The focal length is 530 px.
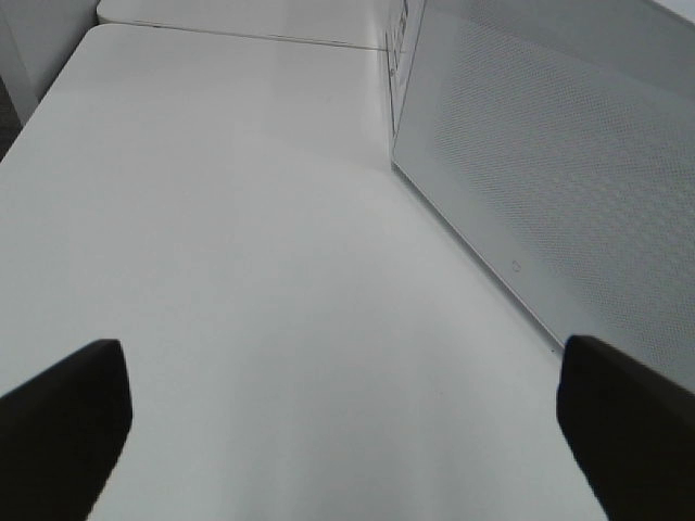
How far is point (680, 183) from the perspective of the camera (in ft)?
0.88

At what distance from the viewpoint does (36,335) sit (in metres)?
0.35

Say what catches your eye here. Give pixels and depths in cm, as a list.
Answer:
- bare white worktop (251,272): 39.2 cm

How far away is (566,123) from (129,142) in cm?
36.2

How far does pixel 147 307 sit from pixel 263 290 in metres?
0.08

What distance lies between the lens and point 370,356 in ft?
1.16

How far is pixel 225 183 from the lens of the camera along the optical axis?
1.491 feet

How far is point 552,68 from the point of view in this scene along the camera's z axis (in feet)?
1.05

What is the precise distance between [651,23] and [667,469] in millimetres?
241

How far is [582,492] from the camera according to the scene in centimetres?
30.6

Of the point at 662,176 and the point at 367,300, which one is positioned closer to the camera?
the point at 662,176

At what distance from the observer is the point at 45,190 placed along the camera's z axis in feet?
1.42

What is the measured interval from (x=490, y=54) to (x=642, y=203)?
143 millimetres

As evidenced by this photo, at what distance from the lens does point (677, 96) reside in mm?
257

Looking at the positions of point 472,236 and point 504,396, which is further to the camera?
point 472,236

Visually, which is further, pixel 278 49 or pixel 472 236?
pixel 278 49

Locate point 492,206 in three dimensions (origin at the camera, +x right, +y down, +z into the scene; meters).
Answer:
(0.110, -0.023, 0.402)

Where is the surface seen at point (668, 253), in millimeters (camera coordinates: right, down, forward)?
(169, 9, 283)
